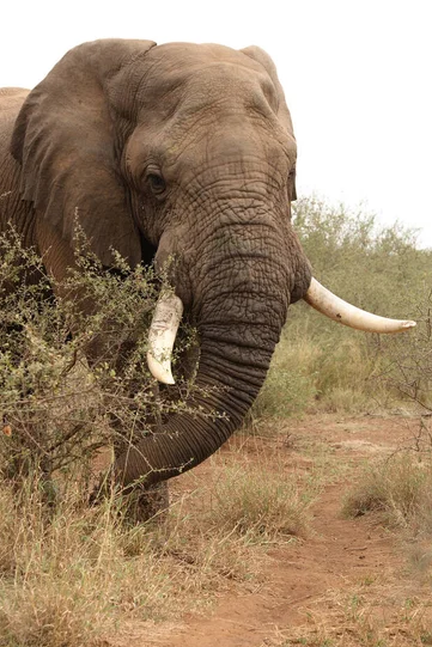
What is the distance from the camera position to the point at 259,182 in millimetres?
11647

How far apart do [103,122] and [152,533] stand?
273cm

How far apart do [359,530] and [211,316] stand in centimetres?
288

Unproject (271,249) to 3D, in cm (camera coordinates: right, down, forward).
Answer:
(28, -38, 1144)

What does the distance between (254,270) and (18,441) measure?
4.92 ft

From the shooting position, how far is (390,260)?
3410cm

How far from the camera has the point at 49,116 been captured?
1341 cm

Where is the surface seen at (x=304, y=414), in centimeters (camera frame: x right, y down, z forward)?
(90, 92, 2258)

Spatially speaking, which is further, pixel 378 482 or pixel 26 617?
pixel 378 482

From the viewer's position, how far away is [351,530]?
13.9 meters

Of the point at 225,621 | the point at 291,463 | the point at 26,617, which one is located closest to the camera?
the point at 26,617

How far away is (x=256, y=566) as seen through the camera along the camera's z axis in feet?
38.8

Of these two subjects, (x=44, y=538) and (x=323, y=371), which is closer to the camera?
(x=44, y=538)

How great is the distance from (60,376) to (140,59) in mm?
2914

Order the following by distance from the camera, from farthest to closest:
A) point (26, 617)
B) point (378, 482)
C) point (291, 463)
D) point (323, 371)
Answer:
point (323, 371) > point (291, 463) > point (378, 482) > point (26, 617)

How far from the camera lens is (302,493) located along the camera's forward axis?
15098mm

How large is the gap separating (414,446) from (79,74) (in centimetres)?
570

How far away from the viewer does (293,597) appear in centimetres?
1104

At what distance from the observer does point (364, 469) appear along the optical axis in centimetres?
1655

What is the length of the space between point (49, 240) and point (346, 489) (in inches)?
141

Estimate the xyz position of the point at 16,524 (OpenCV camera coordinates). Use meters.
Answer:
(-0.92, 0.92, 10.26)

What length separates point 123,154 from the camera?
12864 mm

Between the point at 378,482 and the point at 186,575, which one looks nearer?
the point at 186,575
